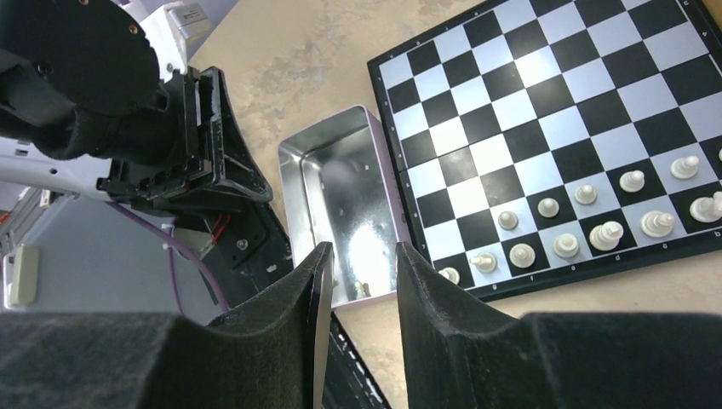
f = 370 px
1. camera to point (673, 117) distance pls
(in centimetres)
It's roughly 28.2 centimetres from the lens.
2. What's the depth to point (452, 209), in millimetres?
Approximately 345 millimetres.
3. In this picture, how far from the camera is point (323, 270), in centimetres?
Roughly 11.1 centimetres from the viewpoint.
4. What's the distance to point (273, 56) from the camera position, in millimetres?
About 510 millimetres.
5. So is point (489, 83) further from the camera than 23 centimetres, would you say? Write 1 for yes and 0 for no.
1
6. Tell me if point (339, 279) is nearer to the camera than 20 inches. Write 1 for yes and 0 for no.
1
